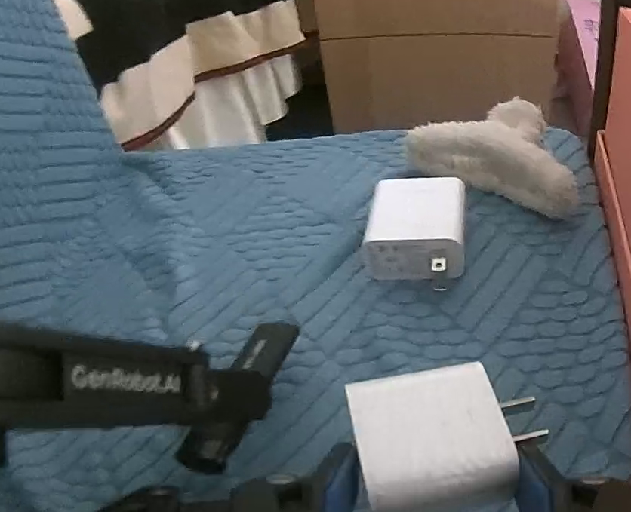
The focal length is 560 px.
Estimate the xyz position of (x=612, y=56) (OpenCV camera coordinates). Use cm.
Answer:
(18.1, -13.4, 30.1)

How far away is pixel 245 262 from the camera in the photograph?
1.107 ft

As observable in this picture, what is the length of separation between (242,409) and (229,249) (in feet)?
0.59

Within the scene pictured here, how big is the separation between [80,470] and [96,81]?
1.238 ft

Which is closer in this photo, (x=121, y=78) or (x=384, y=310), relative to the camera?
(x=384, y=310)

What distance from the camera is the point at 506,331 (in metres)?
0.25

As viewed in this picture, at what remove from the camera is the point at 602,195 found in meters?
0.31

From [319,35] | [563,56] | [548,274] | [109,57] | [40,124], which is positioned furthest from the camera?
[563,56]

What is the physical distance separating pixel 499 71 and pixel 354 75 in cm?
26.0

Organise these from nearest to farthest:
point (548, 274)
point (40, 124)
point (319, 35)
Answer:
point (548, 274)
point (40, 124)
point (319, 35)

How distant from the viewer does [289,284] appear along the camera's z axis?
0.31 m

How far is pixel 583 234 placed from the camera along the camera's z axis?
282 millimetres

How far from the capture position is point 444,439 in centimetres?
12.3

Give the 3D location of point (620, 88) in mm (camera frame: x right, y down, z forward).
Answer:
(170, -103, 278)

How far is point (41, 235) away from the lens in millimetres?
372

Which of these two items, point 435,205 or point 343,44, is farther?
point 343,44

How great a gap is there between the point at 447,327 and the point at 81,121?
13.17 inches

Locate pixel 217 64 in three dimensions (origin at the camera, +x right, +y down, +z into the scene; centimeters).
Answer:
(-13.9, -25.8, 71.3)

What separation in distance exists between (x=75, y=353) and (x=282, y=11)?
861 mm

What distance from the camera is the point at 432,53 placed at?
3.017 feet

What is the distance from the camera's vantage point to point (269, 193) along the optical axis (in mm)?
384

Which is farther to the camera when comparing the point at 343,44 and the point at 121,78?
the point at 343,44

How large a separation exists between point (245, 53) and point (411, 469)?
27.75 inches
